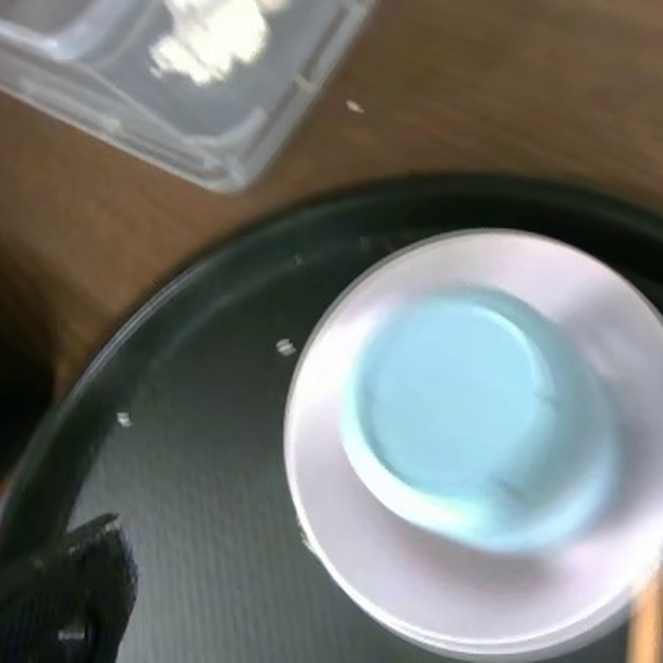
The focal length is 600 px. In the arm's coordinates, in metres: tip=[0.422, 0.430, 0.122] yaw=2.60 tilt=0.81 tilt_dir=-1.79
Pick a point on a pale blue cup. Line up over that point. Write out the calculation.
Pale blue cup: pixel (481, 439)
Spot straight below the gripper: (472, 544)
Offset right in the image ≈ 0.005 m
Offset up in the image ≈ 0.023 m
Image right, in the arm's axes = (cos(yaw), sin(yaw)) = (cos(2.60), sin(2.60)) = (-0.857, 0.516)
Image up, in the arm's axes = (-sin(yaw), cos(yaw)) = (-0.516, -0.857)
Move = offset right × image right + offset up × image up = 0.005 × (-0.857, 0.516) + 0.023 × (-0.516, -0.857) = (-0.016, -0.017) m
New position = tip + move = (0.422, 0.430) + (-0.016, -0.017) = (0.406, 0.413) m
Distance to move = √((-0.016)² + (-0.017)²) = 0.023 m
Already lined up (within 0.02 m)? 0.023 ≥ 0.02, so no
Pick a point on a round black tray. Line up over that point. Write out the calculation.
Round black tray: pixel (159, 442)
Spot straight below the gripper: (472, 544)
Offset right in the image ≈ -0.157 m
Offset up in the image ≈ 0.040 m
Image right, in the arm's axes = (cos(yaw), sin(yaw)) = (cos(2.60), sin(2.60)) = (-0.857, 0.516)
Image up, in the arm's axes = (-sin(yaw), cos(yaw)) = (-0.516, -0.857)
Move = offset right × image right + offset up × image up = -0.157 × (-0.857, 0.516) + 0.040 × (-0.516, -0.857) = (0.114, -0.115) m
New position = tip + move = (0.422, 0.430) + (0.114, -0.115) = (0.536, 0.315) m
Distance to move = √(0.114² + (-0.115)²) = 0.162 m
Already lined up (within 0.02 m)? 0.162 ≥ 0.02, so no
